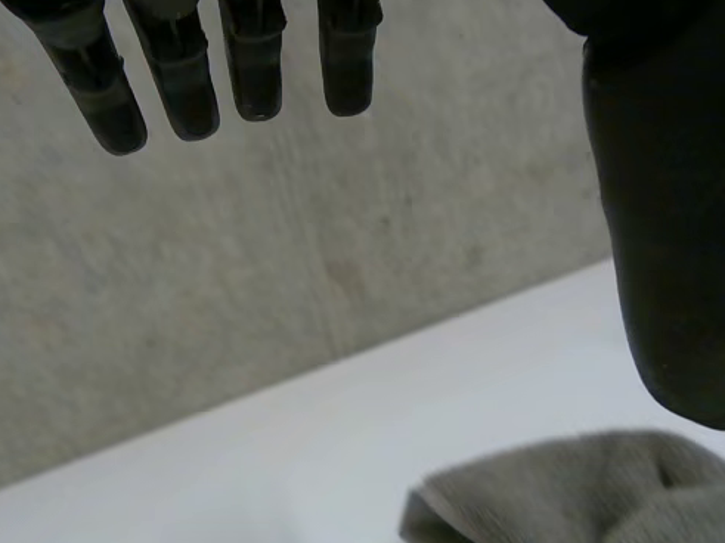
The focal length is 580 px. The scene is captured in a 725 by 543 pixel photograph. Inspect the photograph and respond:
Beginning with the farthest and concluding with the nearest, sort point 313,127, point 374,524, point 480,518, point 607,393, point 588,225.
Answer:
1. point 588,225
2. point 313,127
3. point 607,393
4. point 374,524
5. point 480,518

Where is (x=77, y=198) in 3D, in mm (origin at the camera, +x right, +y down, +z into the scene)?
(-293, -75, 599)

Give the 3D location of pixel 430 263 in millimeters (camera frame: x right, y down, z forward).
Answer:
(88, -10, 757)

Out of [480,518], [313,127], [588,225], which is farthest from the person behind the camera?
[588,225]

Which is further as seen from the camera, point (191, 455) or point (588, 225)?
point (588, 225)

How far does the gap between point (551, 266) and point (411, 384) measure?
320 millimetres

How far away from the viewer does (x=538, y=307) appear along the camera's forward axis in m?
0.75

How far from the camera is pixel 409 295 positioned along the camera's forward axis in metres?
0.75

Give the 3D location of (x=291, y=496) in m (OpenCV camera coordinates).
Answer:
(-0.061, 0.195, 0.493)

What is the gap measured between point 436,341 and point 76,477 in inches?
16.98

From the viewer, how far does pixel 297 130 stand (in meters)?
0.67

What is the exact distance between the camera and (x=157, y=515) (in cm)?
50.2

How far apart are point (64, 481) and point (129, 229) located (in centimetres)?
27.3

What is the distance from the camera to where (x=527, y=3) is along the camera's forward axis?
74.7cm

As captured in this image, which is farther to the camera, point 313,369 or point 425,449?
point 313,369

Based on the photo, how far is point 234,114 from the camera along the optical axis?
2.104 ft

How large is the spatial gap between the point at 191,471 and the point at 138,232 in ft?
0.84

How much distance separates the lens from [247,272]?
674 mm

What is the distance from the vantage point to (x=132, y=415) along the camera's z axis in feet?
2.14

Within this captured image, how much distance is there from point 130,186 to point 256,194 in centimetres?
13.3

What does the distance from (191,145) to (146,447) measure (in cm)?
33.3

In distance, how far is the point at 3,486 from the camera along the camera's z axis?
61.3cm

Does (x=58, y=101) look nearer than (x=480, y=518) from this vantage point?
No
